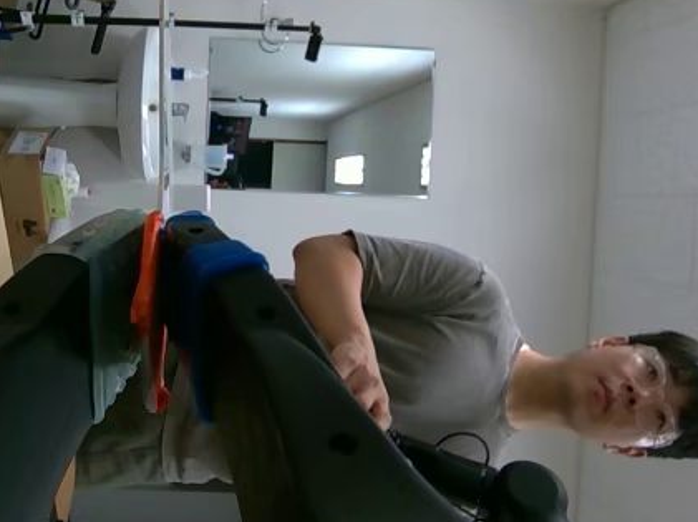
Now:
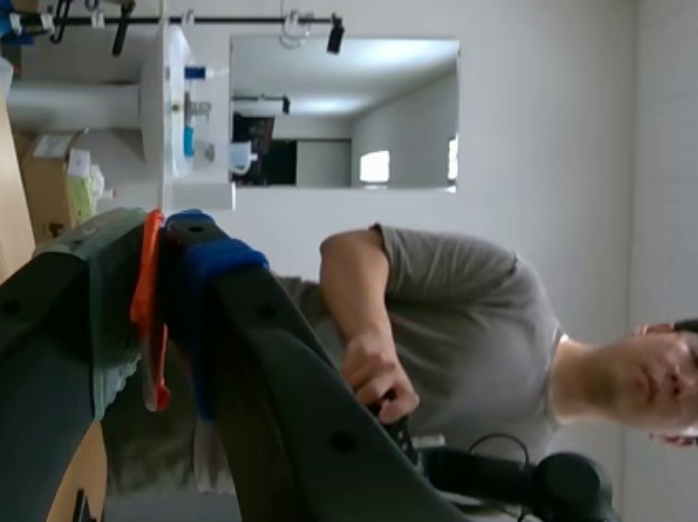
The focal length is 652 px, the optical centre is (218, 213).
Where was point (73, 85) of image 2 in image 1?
[51, 82]
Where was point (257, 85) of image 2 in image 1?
[235, 86]
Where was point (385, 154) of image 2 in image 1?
[360, 159]
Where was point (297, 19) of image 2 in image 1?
[277, 25]
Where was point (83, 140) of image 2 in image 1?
[59, 137]
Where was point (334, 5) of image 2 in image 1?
[312, 13]
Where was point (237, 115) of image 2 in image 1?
[215, 114]
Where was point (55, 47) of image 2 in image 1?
[33, 42]
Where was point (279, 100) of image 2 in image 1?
[256, 102]
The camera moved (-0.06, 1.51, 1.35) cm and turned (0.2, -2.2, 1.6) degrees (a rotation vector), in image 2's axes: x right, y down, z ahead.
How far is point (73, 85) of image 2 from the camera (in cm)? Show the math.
In image 1: (51, 82)
Lens distortion: small
Corrected for the turn = (51, 82) rotated by (-0.2, 2.2, -1.6) degrees = (74, 90)
Parallax in y = 90 − 85 = 5 px, too small to triangulate
Estimated depth ≈ 232.4 cm
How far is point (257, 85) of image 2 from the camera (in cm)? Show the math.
In image 1: (235, 86)
Lens distortion: small
Corrected for the turn = (235, 86) rotated by (-0.2, 2.2, -1.6) degrees = (257, 87)
Parallax in y = 87 − 85 = 2 px, too small to triangulate
Estimated depth ≈ 265.0 cm
